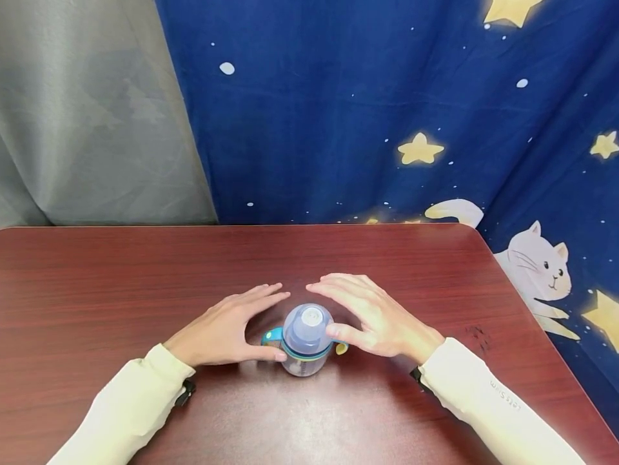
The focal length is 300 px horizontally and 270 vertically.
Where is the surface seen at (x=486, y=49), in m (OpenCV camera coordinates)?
(0.245, -0.282, 0.403)

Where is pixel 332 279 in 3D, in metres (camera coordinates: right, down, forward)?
(0.031, 0.070, 0.410)

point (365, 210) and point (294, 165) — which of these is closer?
point (294, 165)

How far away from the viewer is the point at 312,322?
34.5cm

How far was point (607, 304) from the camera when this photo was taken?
42.5cm

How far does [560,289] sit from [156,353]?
62.4cm

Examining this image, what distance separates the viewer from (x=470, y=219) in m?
0.699

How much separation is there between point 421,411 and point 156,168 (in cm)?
60.3

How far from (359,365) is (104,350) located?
14.27 inches

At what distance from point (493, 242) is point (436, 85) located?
1.345 ft

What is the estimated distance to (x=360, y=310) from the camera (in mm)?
364

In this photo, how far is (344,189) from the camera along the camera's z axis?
23.66 inches

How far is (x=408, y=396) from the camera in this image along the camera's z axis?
0.442m

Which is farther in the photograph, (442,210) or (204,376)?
(442,210)

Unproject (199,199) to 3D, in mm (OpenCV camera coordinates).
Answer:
(-213, -70, 610)

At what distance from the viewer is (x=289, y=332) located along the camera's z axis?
37.2 centimetres

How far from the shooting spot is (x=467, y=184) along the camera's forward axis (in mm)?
614

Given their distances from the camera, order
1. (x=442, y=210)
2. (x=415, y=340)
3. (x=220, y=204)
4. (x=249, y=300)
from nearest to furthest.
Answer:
(x=415, y=340), (x=249, y=300), (x=220, y=204), (x=442, y=210)

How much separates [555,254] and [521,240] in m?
0.085

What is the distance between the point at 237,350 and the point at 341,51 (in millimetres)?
444

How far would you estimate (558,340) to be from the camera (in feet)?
1.673

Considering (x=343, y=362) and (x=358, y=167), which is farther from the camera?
(x=358, y=167)

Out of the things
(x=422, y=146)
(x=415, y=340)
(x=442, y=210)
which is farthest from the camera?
(x=442, y=210)
